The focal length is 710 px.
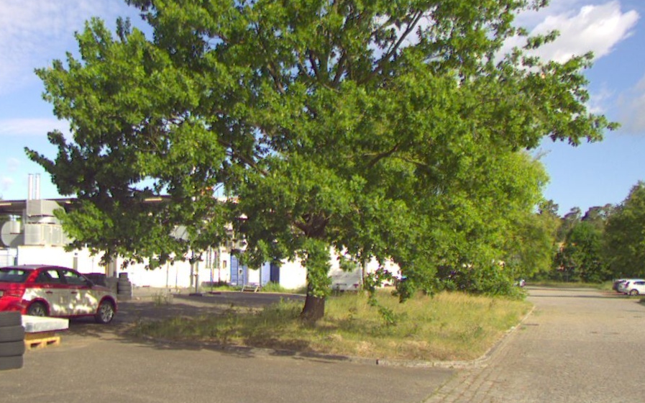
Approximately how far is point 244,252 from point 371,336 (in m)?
4.15

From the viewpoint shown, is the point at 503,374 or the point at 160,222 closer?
the point at 503,374

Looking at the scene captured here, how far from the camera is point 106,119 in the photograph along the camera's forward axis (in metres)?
12.1

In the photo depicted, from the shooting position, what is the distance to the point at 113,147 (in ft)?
45.8

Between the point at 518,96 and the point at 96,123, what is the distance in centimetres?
713

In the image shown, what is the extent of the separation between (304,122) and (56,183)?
16.5 feet

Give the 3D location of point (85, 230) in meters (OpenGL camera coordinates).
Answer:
(-4.30, -0.48, -12.53)

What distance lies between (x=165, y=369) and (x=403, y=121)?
5315mm

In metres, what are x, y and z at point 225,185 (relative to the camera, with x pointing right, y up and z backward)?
(-1.89, 0.31, -13.92)

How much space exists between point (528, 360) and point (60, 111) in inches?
374

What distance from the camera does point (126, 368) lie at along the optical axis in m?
9.75

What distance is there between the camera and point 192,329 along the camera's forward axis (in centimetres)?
1423

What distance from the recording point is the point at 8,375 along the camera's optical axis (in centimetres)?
860

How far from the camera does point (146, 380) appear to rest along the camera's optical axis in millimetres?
8811

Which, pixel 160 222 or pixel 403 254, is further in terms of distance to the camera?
pixel 160 222

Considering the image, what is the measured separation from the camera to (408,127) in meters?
11.9

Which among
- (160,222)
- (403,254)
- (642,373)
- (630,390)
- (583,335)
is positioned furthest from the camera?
(583,335)

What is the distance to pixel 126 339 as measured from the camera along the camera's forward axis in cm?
1403

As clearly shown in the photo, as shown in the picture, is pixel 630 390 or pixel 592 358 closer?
pixel 630 390

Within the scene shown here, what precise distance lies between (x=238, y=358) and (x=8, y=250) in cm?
5072

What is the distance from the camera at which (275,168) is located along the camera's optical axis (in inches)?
474

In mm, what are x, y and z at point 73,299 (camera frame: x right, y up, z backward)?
(-5946, -2231, -16366)

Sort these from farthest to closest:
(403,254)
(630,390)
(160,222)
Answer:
(160,222)
(403,254)
(630,390)
